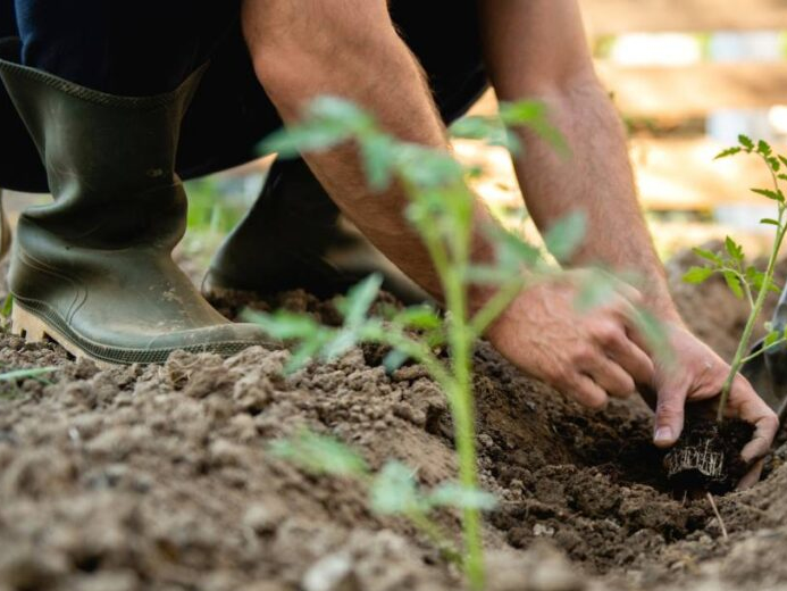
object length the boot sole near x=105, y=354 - 0.8 feet.
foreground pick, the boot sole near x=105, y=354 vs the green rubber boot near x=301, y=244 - The boot sole.
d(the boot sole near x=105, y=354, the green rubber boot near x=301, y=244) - 1.3 feet.
